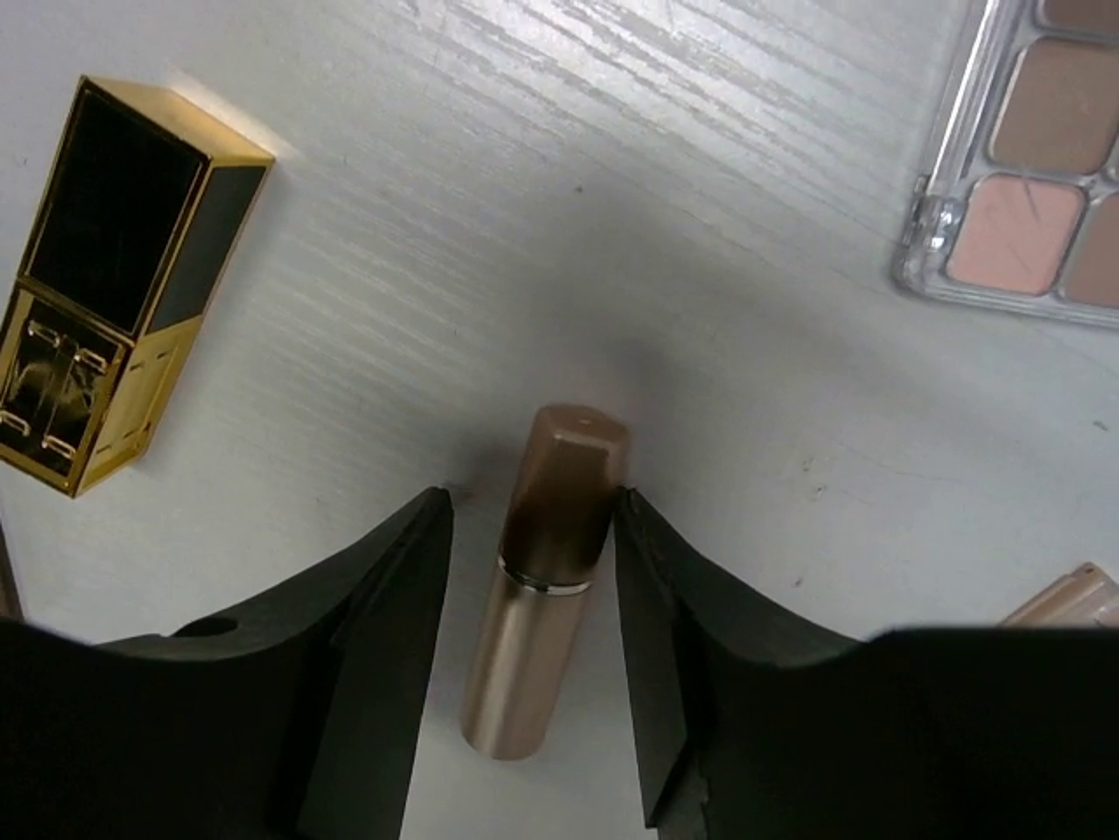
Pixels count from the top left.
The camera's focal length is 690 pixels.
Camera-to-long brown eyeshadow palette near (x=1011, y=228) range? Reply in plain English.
In this image, the depth of the long brown eyeshadow palette near (x=1011, y=228) is roughly 12 centimetres.
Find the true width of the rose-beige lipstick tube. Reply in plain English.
In reality, the rose-beige lipstick tube is 2 centimetres wide.
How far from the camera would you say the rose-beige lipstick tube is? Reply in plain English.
Along the camera's viewing axis, the rose-beige lipstick tube is 14 centimetres out.
